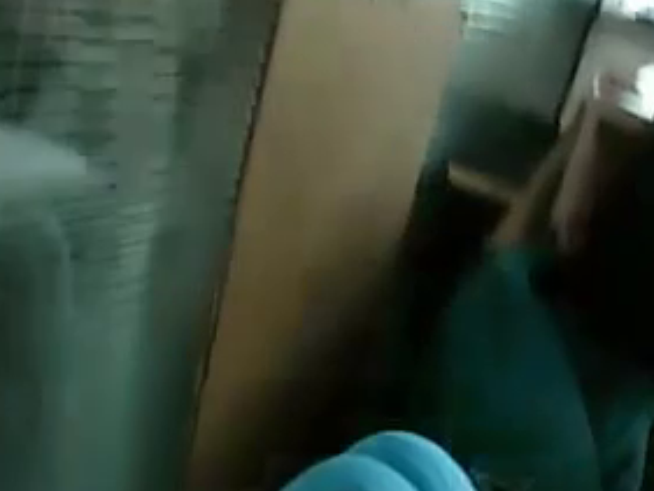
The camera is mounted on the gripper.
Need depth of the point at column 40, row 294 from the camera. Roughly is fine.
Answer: 1.07 m
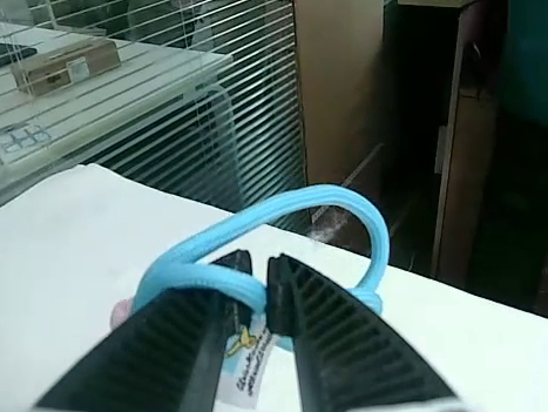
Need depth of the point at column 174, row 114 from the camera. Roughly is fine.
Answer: 1.00 m
